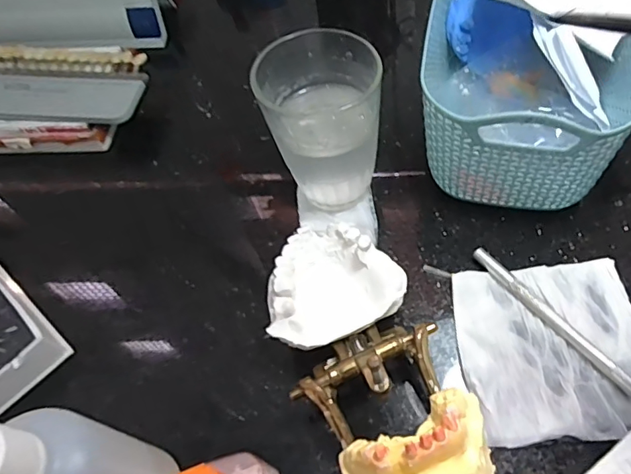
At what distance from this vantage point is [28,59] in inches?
16.30

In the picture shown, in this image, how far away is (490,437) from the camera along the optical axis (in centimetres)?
24.1

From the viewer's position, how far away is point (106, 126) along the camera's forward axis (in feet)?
1.265

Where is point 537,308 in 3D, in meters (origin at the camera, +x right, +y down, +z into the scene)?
(0.125, 0.040, 0.266)

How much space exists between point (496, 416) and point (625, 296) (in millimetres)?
103

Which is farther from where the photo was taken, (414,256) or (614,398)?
(414,256)

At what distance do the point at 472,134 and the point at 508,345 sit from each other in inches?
4.57

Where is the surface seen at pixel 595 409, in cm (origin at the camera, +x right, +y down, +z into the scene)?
(14.4, 8.9, 24.1)

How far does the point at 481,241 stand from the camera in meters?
0.302

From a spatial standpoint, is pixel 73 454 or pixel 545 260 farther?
pixel 545 260

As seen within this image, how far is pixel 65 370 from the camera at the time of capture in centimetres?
30.4

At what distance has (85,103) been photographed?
0.380 meters

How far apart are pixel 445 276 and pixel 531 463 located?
10.8 centimetres

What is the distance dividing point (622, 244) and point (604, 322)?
0.180 ft

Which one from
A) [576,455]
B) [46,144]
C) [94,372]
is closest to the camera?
[576,455]

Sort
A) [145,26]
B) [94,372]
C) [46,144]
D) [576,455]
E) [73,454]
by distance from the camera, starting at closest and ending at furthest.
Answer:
1. [73,454]
2. [576,455]
3. [94,372]
4. [46,144]
5. [145,26]

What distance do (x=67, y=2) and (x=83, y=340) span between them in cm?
28.1

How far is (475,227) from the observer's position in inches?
12.13

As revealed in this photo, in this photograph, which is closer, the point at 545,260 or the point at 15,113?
the point at 545,260

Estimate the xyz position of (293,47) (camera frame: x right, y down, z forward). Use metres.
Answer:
(-0.010, -0.107, 0.289)

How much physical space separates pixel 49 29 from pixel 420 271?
0.372 m

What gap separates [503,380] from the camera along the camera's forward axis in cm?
25.5

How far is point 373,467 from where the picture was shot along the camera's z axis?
0.179 metres
